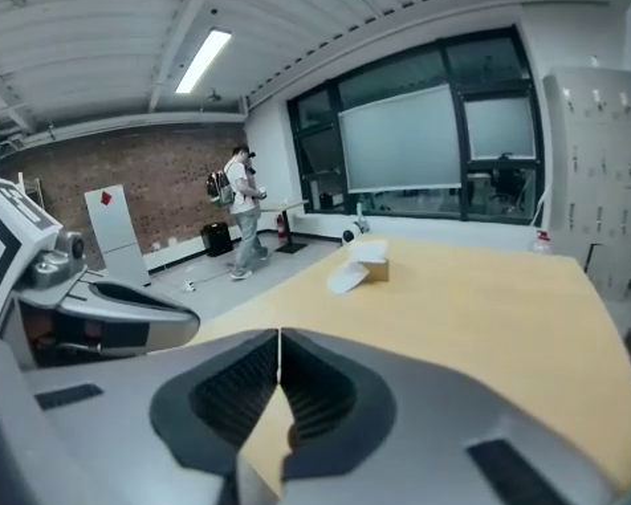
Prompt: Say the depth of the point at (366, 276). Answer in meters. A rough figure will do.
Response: 0.63 meters

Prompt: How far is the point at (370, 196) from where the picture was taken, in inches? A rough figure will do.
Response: 115 inches

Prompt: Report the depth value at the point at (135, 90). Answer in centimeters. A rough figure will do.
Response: 148 centimeters

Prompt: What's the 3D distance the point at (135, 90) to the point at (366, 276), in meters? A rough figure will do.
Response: 3.43 meters

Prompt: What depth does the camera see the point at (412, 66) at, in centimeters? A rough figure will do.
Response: 175 centimeters

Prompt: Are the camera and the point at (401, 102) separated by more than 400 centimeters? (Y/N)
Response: N

